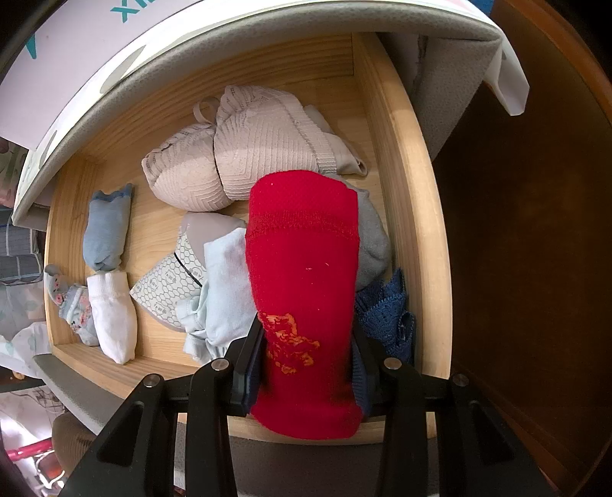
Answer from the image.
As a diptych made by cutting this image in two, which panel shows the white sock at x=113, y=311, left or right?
left
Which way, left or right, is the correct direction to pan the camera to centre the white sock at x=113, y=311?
left
